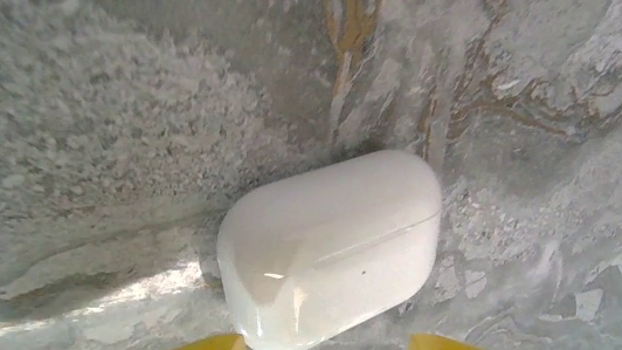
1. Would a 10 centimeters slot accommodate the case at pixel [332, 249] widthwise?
Yes.
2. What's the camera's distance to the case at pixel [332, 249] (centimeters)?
10.2 centimeters.
